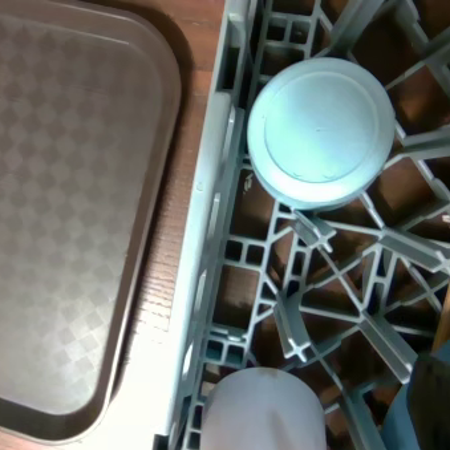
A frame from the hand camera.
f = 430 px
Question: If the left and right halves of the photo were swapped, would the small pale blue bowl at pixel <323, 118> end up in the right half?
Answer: no

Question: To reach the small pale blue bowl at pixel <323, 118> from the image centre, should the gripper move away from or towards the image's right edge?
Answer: towards

